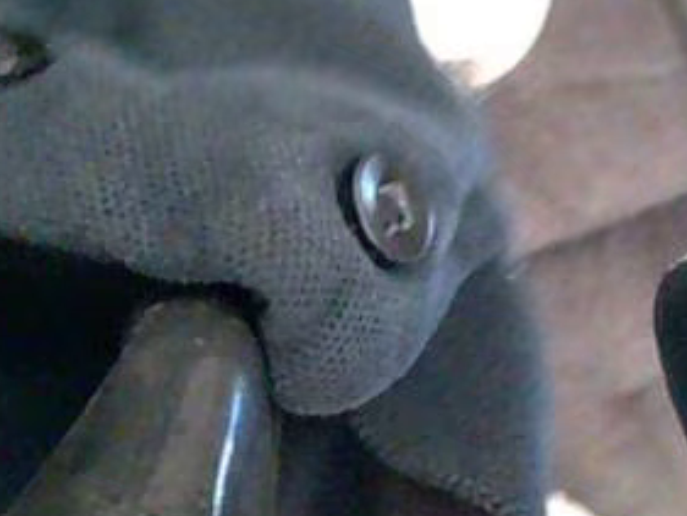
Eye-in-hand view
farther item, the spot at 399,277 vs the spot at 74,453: the spot at 399,277
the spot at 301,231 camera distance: 9 cm
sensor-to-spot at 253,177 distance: 9 cm
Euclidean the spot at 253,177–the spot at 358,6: 5 cm
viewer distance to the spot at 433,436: 11 cm
